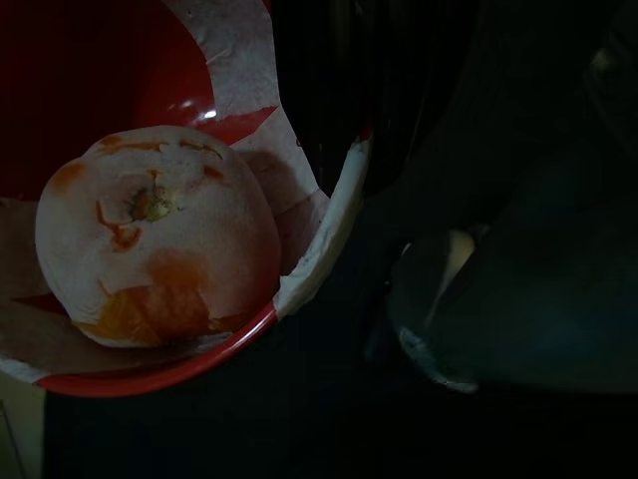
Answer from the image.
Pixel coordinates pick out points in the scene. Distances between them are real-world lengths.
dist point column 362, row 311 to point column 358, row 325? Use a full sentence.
A string stretched from point column 362, row 311 to point column 358, row 325 would measure 0.9 in.
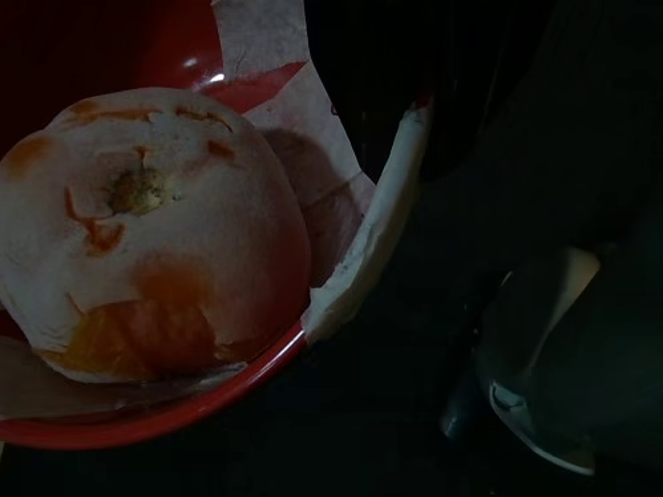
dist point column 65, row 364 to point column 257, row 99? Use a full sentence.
A string stretched from point column 65, row 364 to point column 257, row 99 would measure 3.5 in.
